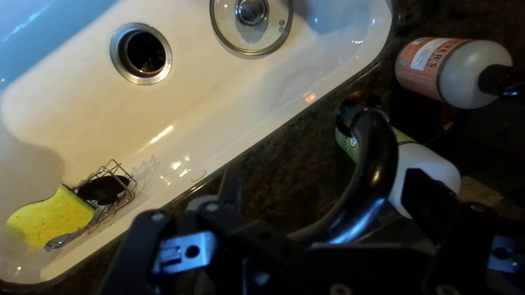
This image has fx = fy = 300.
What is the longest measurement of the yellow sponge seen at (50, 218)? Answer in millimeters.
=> 116
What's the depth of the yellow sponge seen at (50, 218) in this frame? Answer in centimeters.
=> 49.4
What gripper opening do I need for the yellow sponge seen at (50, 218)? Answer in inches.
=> 2.6
